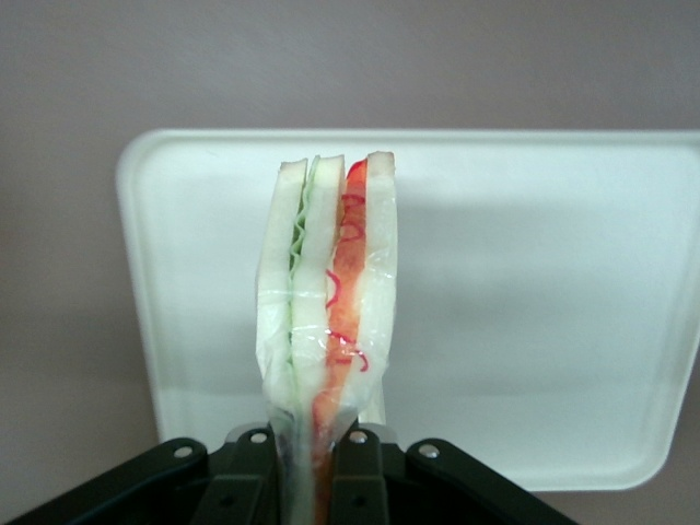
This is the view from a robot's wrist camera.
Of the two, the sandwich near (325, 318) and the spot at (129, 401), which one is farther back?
the spot at (129, 401)
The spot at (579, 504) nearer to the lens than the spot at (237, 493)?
nope
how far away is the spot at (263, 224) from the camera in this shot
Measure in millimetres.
275 mm
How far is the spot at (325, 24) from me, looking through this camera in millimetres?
243 mm
